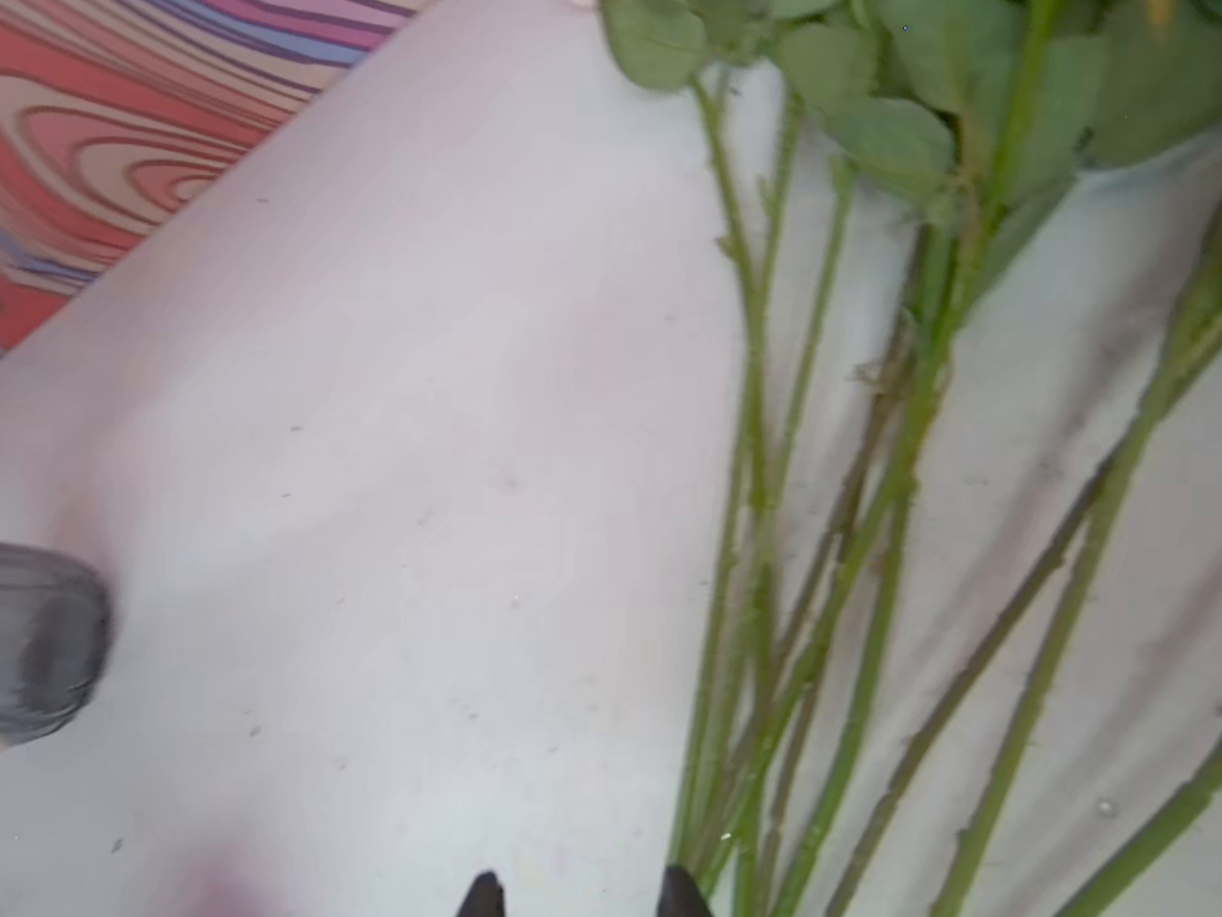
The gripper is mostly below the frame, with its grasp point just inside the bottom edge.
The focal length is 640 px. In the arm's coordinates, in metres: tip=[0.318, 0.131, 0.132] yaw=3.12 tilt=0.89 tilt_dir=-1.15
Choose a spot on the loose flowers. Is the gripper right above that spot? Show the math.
Loose flowers: pixel (843, 588)
Spot straight below the gripper: (745, 828)
Error right in the picture ≈ 0.036 m
Error up in the picture ≈ 0.067 m
Picture right, in the arm's axes = (cos(yaw), sin(yaw)) = (cos(3.12), sin(3.12)) = (-1.000, 0.022)
Picture up, in the arm's axes = (-sin(yaw), cos(yaw)) = (-0.022, -1.000)
Move = error right × picture right + error up × picture up = 0.036 × (-1.000, 0.022) + 0.067 × (-0.022, -1.000) = (-0.037, -0.066) m
Goal = tip + move = (0.318, 0.131) + (-0.037, -0.066) = (0.281, 0.065) m
Distance to move = √((-0.037)² + (-0.066)²) = 0.076 m
Lined up (within 0.02 m)? 0.076 ≥ 0.02, so no
